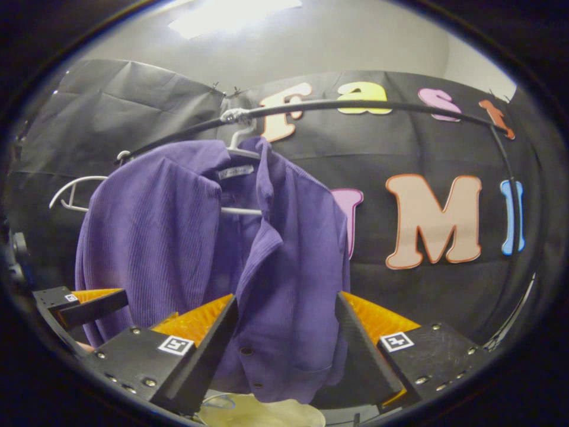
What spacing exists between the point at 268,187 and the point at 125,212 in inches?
7.08

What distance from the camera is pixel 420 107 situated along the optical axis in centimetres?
18.3

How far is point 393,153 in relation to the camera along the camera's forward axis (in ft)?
1.607

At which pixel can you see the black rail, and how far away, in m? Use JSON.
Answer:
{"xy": [379, 104], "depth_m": 0.209}

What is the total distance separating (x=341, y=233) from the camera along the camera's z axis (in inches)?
11.18

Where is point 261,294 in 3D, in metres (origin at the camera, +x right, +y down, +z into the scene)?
(-0.033, 0.128, 0.241)

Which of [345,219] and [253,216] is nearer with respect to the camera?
[253,216]

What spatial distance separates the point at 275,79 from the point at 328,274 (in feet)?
3.833

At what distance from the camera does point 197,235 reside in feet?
0.682

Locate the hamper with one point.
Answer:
(260, 412)

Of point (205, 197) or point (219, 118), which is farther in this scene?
point (219, 118)

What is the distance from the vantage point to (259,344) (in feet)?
0.734

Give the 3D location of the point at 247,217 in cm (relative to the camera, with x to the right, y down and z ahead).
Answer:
(-5.0, 0.7, 25.0)

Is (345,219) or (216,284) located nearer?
(216,284)

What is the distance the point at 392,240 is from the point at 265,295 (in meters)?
0.393

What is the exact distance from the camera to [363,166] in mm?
524

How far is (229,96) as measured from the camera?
2.964 ft

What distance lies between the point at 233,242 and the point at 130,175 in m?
0.174

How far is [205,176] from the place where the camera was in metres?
0.208
